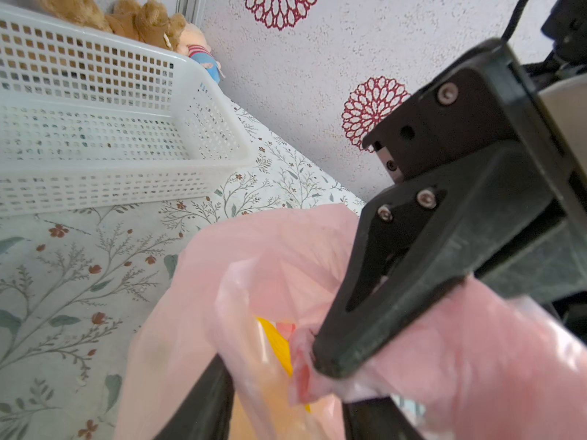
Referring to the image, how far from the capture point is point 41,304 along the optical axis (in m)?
0.235

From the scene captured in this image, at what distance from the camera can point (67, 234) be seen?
27.9cm

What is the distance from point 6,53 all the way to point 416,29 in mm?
660

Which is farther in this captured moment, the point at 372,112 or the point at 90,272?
the point at 372,112

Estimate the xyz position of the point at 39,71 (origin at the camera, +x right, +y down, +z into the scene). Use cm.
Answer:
(-35.1, -19.3, 33.7)

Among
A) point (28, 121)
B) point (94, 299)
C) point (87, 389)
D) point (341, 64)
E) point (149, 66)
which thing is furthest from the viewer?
point (341, 64)

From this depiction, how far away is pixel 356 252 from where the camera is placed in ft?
0.315

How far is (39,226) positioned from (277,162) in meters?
0.396

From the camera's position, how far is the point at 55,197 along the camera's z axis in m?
0.253

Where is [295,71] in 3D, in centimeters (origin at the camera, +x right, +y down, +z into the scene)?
(0.5, -34.9, 61.3)

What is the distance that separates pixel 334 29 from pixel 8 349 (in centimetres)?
68.5

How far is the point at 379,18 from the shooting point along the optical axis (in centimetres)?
50.2

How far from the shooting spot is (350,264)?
0.093 m

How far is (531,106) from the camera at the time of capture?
75 millimetres

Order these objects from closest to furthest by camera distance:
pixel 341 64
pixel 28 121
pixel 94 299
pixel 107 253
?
pixel 94 299
pixel 107 253
pixel 28 121
pixel 341 64

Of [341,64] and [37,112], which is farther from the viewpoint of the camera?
[341,64]

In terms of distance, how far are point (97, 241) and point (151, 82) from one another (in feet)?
0.922

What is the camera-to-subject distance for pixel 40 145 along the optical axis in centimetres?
32.2

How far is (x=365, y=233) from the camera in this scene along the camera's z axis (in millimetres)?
99

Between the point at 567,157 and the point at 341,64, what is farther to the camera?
the point at 341,64

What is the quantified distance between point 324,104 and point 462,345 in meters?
0.648

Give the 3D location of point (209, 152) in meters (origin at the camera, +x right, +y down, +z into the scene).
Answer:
(-0.145, -0.109, 0.424)

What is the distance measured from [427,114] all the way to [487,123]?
0.019 meters
